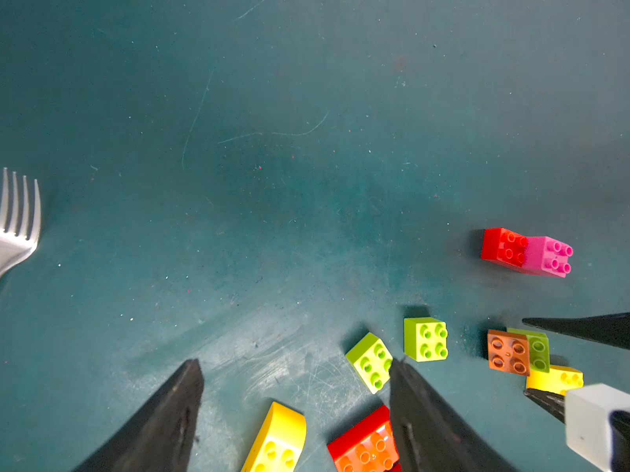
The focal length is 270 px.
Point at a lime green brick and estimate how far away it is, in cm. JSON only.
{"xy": [369, 356], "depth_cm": 22.9}
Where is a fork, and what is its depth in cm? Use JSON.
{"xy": [12, 248], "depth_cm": 18.6}
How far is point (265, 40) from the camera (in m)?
0.241
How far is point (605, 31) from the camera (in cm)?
34.2
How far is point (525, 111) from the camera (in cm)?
30.3
